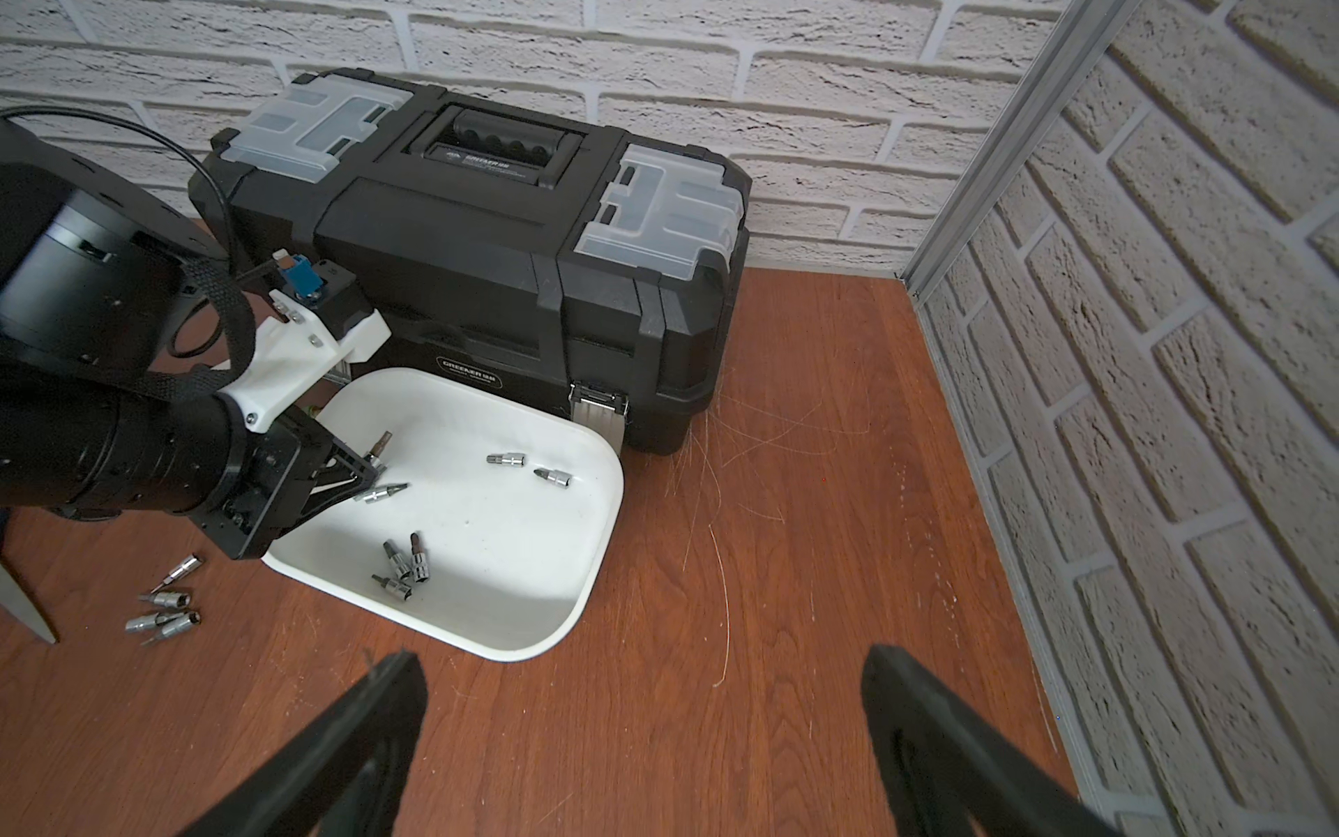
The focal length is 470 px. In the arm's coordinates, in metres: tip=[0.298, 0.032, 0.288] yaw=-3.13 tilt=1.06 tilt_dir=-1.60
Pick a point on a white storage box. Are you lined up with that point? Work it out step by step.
White storage box: pixel (513, 533)
Going straight down, the gripper lands at: (620, 729)
Offset right in the picture ~ -0.094 m
Offset up in the picture ~ 0.126 m
Picture right, in the arm's axes = (cos(yaw), sin(yaw)) = (cos(-3.13), sin(-3.13)) = (-1.000, -0.012)
Picture up, in the arm's axes = (-sin(yaw), cos(yaw)) = (0.012, -1.000)
Move = offset right * picture right + offset up * picture up = -0.094 * (-1.000, -0.012) + 0.126 * (0.012, -1.000) = (0.096, -0.125) m
Target = tip + move = (0.298, 0.032) + (0.096, -0.125) = (0.394, -0.093) m
Distance to move = sqrt(0.096**2 + (-0.125)**2) = 0.158 m
Lined up (within 0.02 m)? 0.158 >= 0.02, so no
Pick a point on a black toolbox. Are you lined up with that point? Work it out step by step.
Black toolbox: pixel (541, 242)
Going straight down, the gripper lands at: (620, 729)
Offset right in the picture ~ -0.066 m
Offset up in the picture ~ 0.251 m
Picture right, in the arm's axes = (cos(yaw), sin(yaw)) = (cos(-3.13), sin(-3.13)) = (-1.000, -0.012)
Picture up, in the arm's axes = (-sin(yaw), cos(yaw)) = (0.012, -1.000)
Move = offset right * picture right + offset up * picture up = -0.066 * (-1.000, -0.012) + 0.251 * (0.012, -1.000) = (0.069, -0.250) m
Target = tip + move = (0.298, 0.032) + (0.069, -0.250) = (0.367, -0.218) m
Distance to move = sqrt(0.069**2 + (-0.250)**2) = 0.259 m
Lined up (within 0.02 m)? 0.259 >= 0.02, so no
